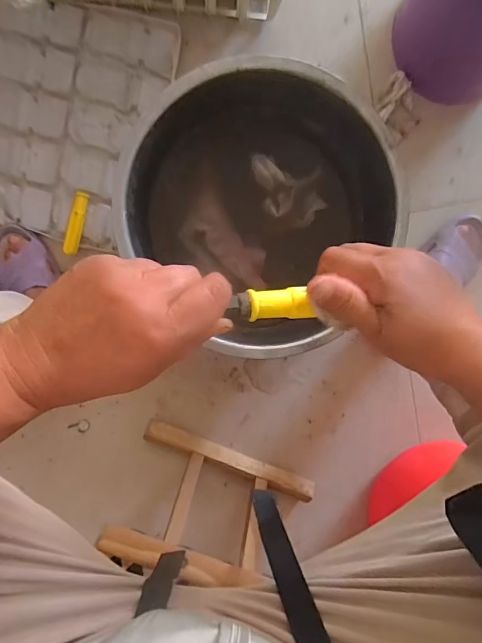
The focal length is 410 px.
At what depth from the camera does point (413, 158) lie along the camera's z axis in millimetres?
686

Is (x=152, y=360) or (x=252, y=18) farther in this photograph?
(x=252, y=18)

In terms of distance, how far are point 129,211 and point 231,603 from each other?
45.2 centimetres

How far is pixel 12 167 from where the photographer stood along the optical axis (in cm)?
62.3

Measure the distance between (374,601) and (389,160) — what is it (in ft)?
1.632

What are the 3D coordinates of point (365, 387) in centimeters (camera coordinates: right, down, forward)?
(21.6, 11.4, 70.1)

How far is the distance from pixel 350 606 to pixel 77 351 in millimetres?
286

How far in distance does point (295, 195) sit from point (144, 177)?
9.27 inches

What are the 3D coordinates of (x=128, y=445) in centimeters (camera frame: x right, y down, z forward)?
(-19.2, 21.1, 69.2)

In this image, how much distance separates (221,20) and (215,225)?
0.332 meters

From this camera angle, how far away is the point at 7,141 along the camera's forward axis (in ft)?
2.040

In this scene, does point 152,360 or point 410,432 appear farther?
point 410,432

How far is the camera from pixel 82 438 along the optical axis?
68.8 cm

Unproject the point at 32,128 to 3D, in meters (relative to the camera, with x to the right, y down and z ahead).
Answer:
(-0.321, -0.296, 0.625)

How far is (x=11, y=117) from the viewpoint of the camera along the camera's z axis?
622 mm

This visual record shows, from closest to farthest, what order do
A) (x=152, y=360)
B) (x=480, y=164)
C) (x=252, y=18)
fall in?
(x=152, y=360) < (x=252, y=18) < (x=480, y=164)

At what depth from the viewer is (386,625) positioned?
0.974 ft

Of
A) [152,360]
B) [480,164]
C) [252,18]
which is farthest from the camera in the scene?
[480,164]

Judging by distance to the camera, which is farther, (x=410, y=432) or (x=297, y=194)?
(x=410, y=432)

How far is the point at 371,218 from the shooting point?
0.605 meters

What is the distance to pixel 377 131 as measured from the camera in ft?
1.753

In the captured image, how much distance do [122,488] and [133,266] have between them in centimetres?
59.4

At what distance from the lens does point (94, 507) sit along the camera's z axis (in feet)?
2.331
